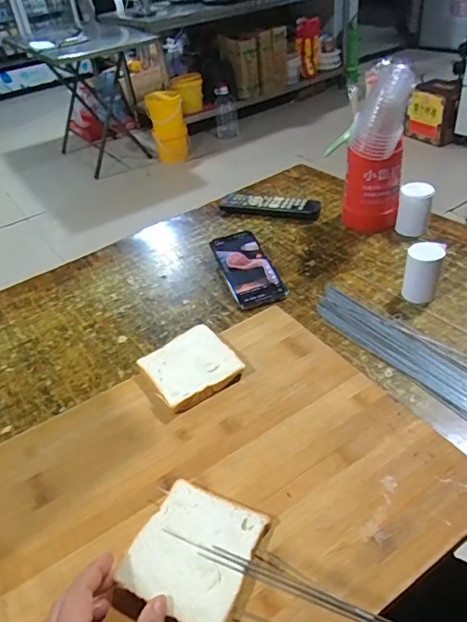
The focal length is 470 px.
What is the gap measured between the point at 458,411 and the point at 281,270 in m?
0.328

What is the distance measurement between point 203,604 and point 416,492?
206mm

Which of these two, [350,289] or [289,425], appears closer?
[289,425]

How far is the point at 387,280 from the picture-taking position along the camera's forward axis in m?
0.680

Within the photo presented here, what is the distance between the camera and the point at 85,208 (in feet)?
7.549

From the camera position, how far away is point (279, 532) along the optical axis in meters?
0.408

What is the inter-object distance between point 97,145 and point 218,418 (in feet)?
7.856

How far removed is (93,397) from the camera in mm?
556

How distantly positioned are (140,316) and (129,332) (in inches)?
1.37

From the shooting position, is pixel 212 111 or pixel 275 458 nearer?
pixel 275 458

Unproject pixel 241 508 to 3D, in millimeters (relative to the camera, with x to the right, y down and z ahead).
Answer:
(7, 177, 422)

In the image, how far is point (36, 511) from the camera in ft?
1.452

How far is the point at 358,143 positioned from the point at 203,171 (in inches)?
66.38

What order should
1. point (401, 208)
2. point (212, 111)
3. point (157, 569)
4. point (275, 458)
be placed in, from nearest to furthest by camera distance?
point (157, 569) → point (275, 458) → point (401, 208) → point (212, 111)

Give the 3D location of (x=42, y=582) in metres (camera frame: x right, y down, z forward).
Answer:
(-0.161, 0.228, 0.396)

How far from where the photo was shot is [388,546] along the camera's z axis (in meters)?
0.389

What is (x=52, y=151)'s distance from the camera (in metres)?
2.583

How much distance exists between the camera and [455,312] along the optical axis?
615 millimetres

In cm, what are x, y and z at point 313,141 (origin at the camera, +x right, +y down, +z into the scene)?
(35.8, -75.8, 210.1)

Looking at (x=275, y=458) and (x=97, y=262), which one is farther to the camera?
(x=97, y=262)

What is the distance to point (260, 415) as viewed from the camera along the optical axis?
504mm

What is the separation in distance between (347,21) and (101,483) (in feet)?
8.903

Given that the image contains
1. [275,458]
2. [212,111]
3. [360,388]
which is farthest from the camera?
[212,111]
